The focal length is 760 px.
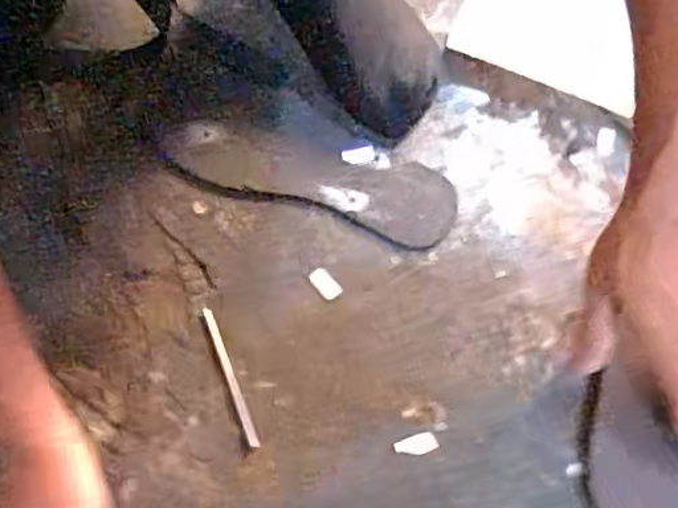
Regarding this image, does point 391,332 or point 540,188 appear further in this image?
point 540,188

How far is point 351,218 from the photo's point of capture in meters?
0.594

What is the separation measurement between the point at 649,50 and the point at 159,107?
35.3 cm

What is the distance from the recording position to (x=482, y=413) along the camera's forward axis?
54.7 cm

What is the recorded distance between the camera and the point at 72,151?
568 millimetres

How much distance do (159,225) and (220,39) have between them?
0.159 meters

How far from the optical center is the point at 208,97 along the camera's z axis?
1.994ft

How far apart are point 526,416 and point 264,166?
0.895 feet

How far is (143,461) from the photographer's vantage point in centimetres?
51.7

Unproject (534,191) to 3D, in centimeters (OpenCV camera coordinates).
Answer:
(15.7, -5.1, 62.4)

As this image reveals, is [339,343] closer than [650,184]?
No

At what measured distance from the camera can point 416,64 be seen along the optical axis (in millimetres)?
618

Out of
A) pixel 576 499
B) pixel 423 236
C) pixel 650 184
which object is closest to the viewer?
pixel 650 184

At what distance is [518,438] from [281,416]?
166 millimetres

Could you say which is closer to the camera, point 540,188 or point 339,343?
point 339,343

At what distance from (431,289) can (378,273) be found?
42mm

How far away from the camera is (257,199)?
60.0 cm

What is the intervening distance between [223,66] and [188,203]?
0.115m

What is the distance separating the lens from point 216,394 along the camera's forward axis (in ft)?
1.755

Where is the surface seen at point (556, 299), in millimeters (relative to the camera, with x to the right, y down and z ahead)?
(164, 34, 585)

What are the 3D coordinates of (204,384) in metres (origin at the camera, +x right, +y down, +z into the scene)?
(-0.095, 0.093, 0.538)

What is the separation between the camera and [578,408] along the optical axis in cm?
54.9

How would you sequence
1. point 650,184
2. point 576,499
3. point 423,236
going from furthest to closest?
point 423,236
point 576,499
point 650,184
